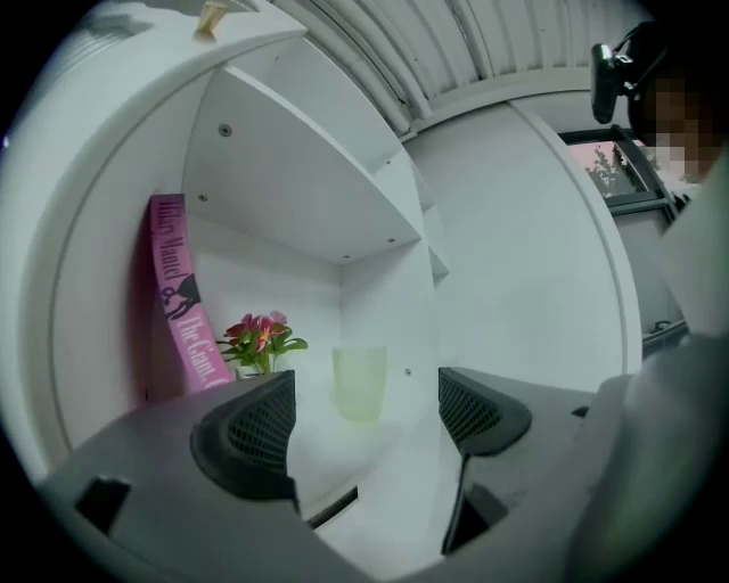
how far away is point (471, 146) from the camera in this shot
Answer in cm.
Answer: The camera is separated from point (471, 146) by 71.7 cm.
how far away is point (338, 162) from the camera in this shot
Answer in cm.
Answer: The camera is separated from point (338, 162) by 16.3 cm.
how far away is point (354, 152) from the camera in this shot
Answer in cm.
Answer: The camera is separated from point (354, 152) by 40.3 cm.
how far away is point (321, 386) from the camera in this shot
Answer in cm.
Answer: The camera is separated from point (321, 386) by 36.0 cm.
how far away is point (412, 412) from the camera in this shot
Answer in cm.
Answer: The camera is separated from point (412, 412) by 30.2 cm.
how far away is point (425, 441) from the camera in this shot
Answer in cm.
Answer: The camera is separated from point (425, 441) by 27.4 cm.
